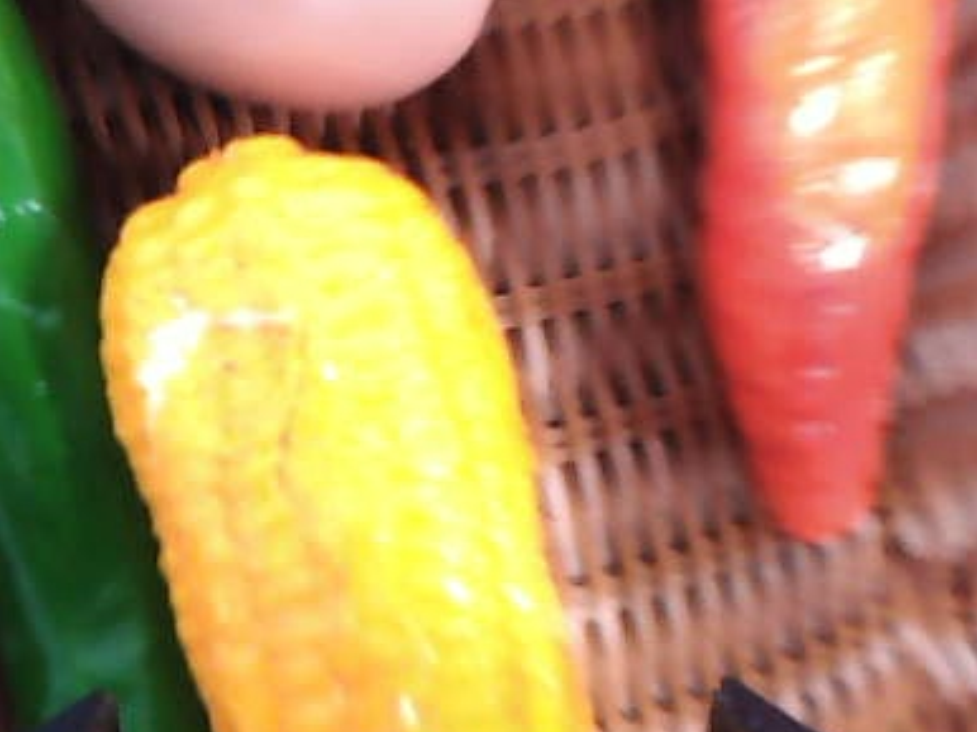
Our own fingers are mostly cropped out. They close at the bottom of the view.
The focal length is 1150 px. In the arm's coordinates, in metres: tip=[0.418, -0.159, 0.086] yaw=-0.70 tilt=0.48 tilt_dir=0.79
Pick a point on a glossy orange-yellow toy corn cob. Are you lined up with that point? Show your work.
Glossy orange-yellow toy corn cob: pixel (350, 619)
Where the gripper would land: (427, 716)
Offset right in the image: about -0.008 m
Offset up in the image: about 0.011 m
Image right, in the arm's axes = (cos(yaw), sin(yaw)) = (cos(-0.70), sin(-0.70)) = (0.765, -0.644)
Image up, in the arm's axes = (-sin(yaw), cos(yaw)) = (0.644, 0.765)
Move = offset right * image right + offset up * image up = -0.008 * (0.765, -0.644) + 0.011 * (0.644, 0.765) = (0.001, 0.014) m
New position = tip + move = (0.418, -0.159) + (0.001, 0.014) = (0.419, -0.145) m
Distance to move = sqrt(0.001^2 + 0.014^2) = 0.014 m
Lined up (within 0.02 m)? 0.014 < 0.02, so yes
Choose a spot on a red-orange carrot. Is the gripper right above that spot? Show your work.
Red-orange carrot: pixel (818, 163)
Where the gripper would land: (427, 716)
Offset right in the image: about 0.051 m
Offset up in the image: about 0.067 m
Image right, in the arm's axes = (cos(yaw), sin(yaw)) = (cos(-0.70), sin(-0.70)) = (0.765, -0.644)
Image up, in the arm's axes = (-sin(yaw), cos(yaw)) = (0.644, 0.765)
Move = offset right * image right + offset up * image up = 0.051 * (0.765, -0.644) + 0.067 * (0.644, 0.765) = (0.082, 0.018) m
New position = tip + move = (0.418, -0.159) + (0.082, 0.018) = (0.500, -0.141) m
Distance to move = sqrt(0.082^2 + 0.018^2) = 0.084 m
Lined up (within 0.02 m)? 0.084 >= 0.02, so no
